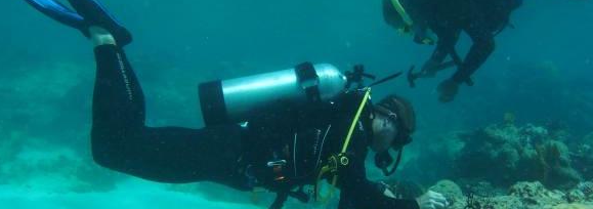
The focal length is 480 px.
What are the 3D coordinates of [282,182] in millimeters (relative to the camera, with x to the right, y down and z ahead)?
(-115, 661, 4082)

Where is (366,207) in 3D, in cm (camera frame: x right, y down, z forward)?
(59, 86, 398)

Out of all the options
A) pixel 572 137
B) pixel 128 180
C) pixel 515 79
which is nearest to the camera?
pixel 572 137

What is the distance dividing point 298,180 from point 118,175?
591 inches

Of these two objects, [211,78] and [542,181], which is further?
[211,78]

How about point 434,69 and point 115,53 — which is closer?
point 115,53

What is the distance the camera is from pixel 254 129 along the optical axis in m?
4.31

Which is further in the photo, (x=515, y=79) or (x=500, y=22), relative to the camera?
(x=515, y=79)

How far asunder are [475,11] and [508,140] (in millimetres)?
5224

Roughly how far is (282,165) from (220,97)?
93 centimetres

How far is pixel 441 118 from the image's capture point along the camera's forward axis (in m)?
23.7

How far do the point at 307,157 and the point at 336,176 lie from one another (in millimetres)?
289

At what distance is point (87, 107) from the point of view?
73.4 ft

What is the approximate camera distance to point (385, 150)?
14.1 feet

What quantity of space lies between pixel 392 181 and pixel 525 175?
258 centimetres

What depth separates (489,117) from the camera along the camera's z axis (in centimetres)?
2150

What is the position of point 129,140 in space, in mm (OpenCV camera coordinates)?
(-1528, 332, 4555)

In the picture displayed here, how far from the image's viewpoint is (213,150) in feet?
14.7

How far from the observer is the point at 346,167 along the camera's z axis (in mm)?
3764

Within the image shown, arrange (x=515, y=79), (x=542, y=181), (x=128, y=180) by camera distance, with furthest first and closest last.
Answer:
1. (x=515, y=79)
2. (x=128, y=180)
3. (x=542, y=181)

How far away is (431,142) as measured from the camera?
755 inches

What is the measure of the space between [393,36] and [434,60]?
49.3 meters

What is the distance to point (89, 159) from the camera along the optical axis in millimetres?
18302
